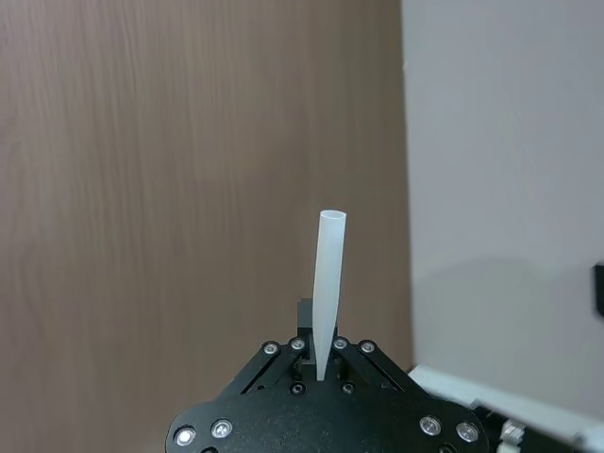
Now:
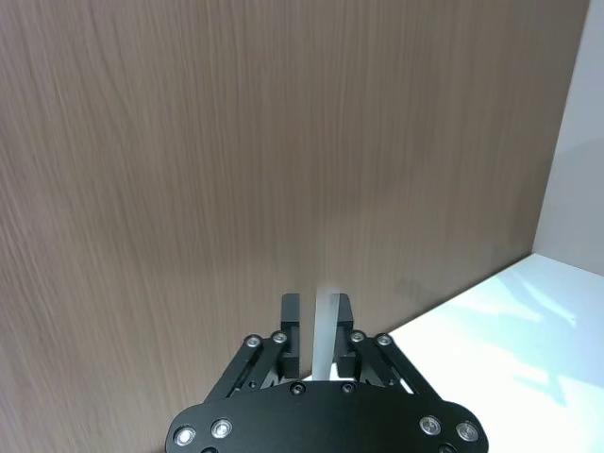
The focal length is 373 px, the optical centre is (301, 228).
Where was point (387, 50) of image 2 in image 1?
[260, 246]
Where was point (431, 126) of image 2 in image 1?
[305, 289]
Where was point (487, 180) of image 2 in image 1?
[361, 317]
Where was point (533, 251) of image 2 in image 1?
[417, 363]
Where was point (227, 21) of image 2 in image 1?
[133, 256]
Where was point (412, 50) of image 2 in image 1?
[280, 241]
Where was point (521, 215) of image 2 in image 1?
[398, 336]
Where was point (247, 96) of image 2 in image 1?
[150, 304]
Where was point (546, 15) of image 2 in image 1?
[378, 195]
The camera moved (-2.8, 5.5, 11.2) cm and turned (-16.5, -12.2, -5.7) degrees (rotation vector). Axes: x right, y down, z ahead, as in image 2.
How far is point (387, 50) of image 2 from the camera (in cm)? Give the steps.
Same point in image 1: (260, 246)
Lens distortion: small
Without the rotation = (260, 246) rotated by (16.5, 12.2, 5.7) degrees = (344, 136)
Shift in y = 136 - 50 = 86 px
Pixels from centre = 136 - 228 = -92 px
Depth = (focal length * move down - pixels from centre * move ahead) / shift = (373 * 5.5 - (-92) * 11.2) / 86 = (2051.5 - (-1030.4)) / 86 = 3081.9 / 86 = 35.8 cm
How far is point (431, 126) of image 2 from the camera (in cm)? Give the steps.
Same point in image 1: (305, 289)
Lens distortion: small
Without the rotation = (305, 289) rotated by (16.5, 12.2, 5.7) degrees = (385, 185)
Shift in y = 185 - 126 = 59 px
Pixels from centre = 185 - 228 = -43 px
Depth = (focal length * move down - pixels from centre * move ahead) / shift = (373 * 5.5 - (-43) * 11.2) / 59 = (2051.5 - (-481.6)) / 59 = 2533.1 / 59 = 42.9 cm
